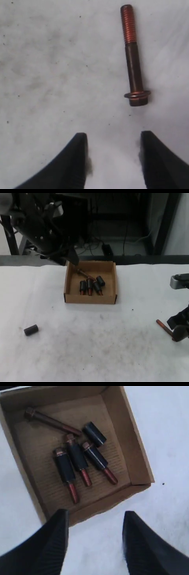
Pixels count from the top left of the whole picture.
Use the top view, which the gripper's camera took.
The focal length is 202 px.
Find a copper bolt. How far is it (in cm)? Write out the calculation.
Location: (134, 58)
Endpoints: (133, 8), (137, 106)
Apparent size = √((137 - 133)² + (106 - 8)²) = 98 px
Physical size ≈ 7.4 cm
Distance from the camera = focal length × physical size / apparent size = 202 × 7.4 / 98 = 15.3 cm
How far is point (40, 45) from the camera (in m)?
0.173
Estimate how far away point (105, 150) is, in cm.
18.0
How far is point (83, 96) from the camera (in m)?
0.174
